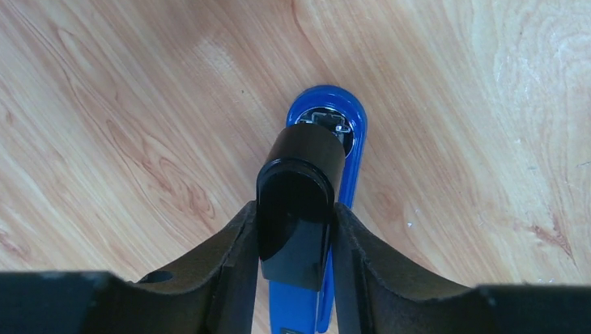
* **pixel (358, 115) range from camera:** 15.3 centimeters
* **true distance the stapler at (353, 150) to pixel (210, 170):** 8.4 centimeters
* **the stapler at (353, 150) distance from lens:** 15.7 centimeters
